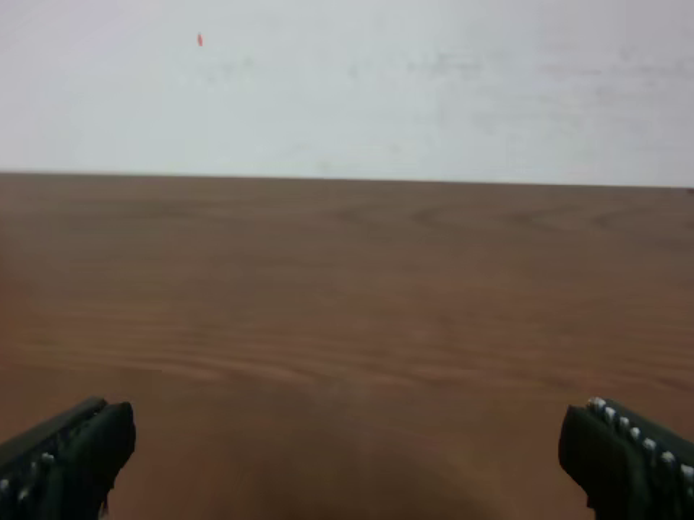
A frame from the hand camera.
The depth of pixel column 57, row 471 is 7.7cm.
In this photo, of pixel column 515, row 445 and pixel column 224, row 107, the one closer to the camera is pixel column 515, row 445.
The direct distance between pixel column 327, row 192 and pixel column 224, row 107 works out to 16.3cm.
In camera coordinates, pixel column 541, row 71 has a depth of 53.1cm.
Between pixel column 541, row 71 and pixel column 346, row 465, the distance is 48.0cm.
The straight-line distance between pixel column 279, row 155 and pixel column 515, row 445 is 44.5cm.
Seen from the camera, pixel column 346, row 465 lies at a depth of 26.5cm.
